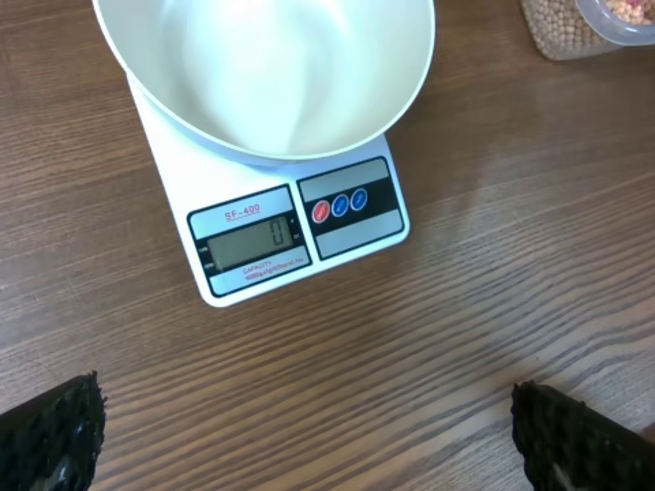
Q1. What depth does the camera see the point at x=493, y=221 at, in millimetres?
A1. 357 millimetres

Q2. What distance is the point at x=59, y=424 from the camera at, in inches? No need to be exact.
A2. 3 inches

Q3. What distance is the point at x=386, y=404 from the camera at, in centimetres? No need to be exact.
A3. 31 centimetres

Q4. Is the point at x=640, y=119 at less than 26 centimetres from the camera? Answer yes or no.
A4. no

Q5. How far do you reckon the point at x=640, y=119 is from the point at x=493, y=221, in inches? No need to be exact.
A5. 8 inches

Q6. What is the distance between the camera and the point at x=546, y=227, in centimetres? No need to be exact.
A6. 37 centimetres

